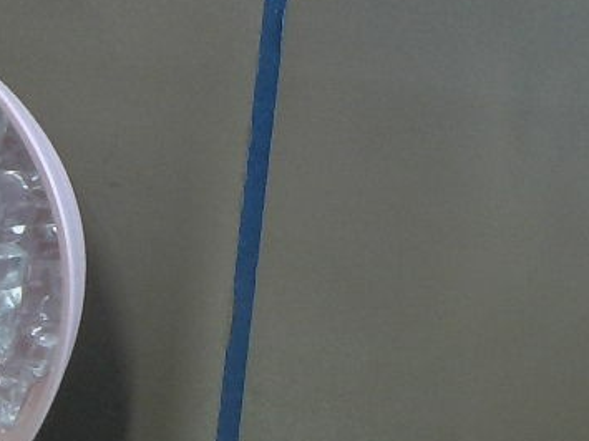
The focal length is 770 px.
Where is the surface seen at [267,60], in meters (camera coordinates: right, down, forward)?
(-0.012, -0.071, 0.339)

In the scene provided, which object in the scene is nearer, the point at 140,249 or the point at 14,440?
the point at 14,440

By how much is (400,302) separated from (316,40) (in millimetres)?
124

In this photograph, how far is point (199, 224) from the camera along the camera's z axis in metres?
0.348

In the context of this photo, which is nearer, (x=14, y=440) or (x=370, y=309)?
(x=14, y=440)

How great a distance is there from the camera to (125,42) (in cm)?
34.0

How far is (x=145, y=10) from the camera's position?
0.339 meters

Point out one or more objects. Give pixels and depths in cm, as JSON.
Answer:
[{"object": "pink bowl", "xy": [70, 287], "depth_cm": 26.2}]

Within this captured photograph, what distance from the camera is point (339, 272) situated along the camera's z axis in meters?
0.348

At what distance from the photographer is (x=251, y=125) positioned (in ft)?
1.123

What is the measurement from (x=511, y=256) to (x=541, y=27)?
103mm

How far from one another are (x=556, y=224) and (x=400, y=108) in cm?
8.8

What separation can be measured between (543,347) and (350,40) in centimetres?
16.4

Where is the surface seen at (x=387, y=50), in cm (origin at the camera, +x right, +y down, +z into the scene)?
(4.1, -7.6, 33.6)

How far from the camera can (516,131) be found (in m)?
0.337

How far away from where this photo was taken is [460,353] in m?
0.349

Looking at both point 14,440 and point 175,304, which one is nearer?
point 14,440

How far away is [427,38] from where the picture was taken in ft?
1.096
